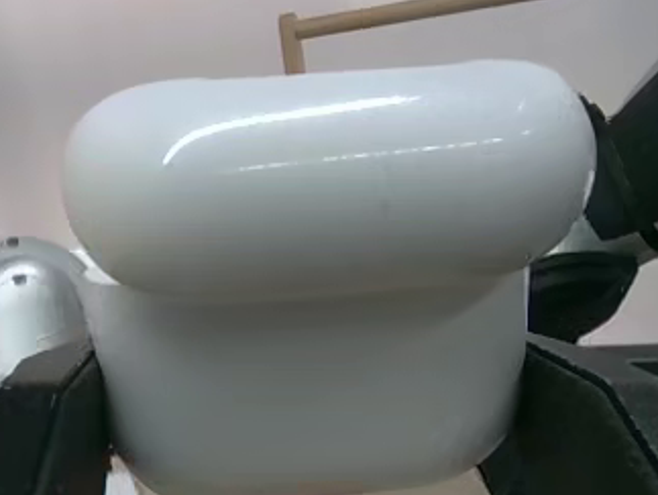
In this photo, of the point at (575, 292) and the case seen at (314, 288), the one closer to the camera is the case seen at (314, 288).
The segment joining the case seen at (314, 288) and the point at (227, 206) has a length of 13 mm.
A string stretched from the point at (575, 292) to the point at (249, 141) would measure 261 mm.
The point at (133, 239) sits 71 mm from the camera.
